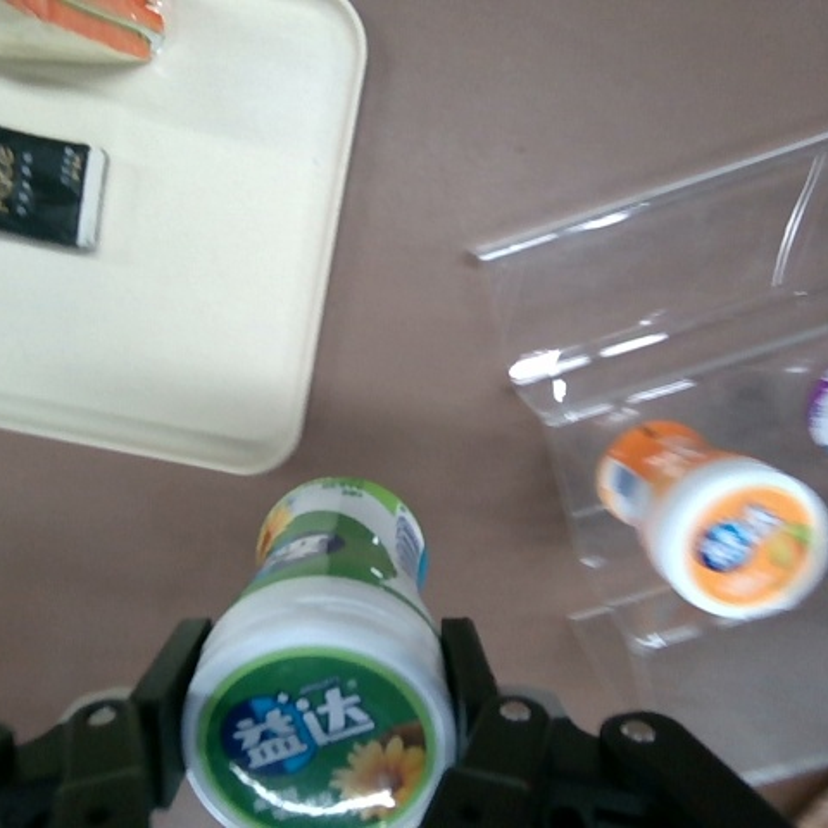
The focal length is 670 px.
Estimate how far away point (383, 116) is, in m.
0.360
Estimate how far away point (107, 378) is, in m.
0.389
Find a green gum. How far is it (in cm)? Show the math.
Position in the image: (326, 683)
Edges: (202, 653), (440, 653)
Apparent size = 440 − 202 = 238 px
Real size ≈ 4.6 cm
Distance from the camera = focal length × real size / apparent size = 670 × 4.6 / 238 = 12.9 cm
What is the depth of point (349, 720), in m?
0.125
